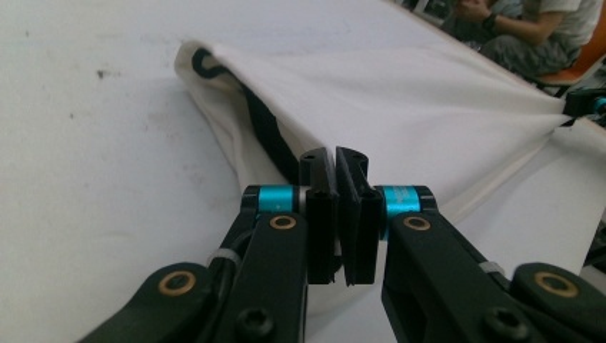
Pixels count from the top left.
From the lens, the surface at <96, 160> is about 0.144 m away.
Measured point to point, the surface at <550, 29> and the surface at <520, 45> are 0.119 m apart.
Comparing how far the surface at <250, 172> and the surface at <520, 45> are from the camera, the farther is the surface at <520, 45>.
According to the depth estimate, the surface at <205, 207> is 0.145 m from the camera.
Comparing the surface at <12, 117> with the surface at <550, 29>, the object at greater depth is the surface at <550, 29>.
